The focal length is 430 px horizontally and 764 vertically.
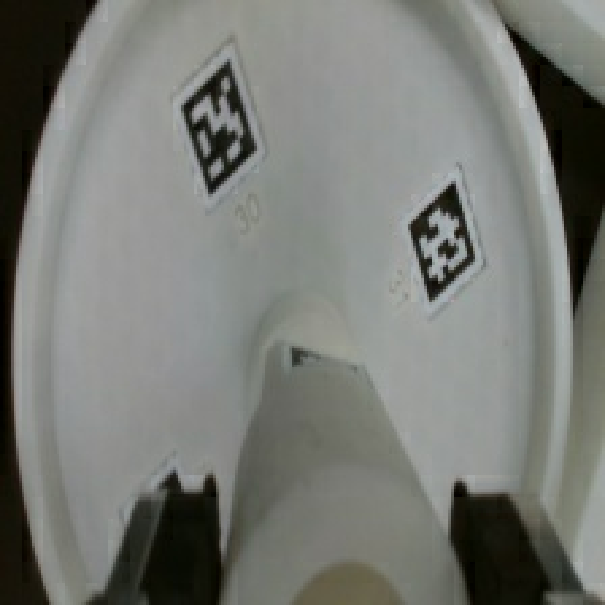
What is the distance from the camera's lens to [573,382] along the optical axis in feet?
0.551

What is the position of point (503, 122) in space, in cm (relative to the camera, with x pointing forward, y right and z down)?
(15.8, 7.3, -3.6)

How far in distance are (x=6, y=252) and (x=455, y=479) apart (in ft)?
0.589

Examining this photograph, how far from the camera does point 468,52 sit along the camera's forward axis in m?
0.156

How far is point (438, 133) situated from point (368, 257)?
0.037 m

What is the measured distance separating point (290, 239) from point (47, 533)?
105 millimetres

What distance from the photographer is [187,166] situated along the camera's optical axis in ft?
0.510

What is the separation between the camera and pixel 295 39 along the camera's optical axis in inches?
6.06

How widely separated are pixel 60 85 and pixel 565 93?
18.2 centimetres

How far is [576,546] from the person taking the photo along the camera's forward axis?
0.157 metres

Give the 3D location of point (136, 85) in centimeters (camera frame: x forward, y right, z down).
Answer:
(15.1, -6.0, -4.2)

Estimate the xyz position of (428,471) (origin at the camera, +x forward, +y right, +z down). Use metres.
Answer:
(0.174, 0.049, 0.040)

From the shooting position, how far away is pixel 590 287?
0.170 metres

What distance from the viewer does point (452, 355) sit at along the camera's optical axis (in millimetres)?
170

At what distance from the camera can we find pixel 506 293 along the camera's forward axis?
0.169 meters

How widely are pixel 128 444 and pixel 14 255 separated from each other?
5.7 cm

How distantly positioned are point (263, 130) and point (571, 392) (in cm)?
13.2

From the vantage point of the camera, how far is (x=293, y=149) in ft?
0.518
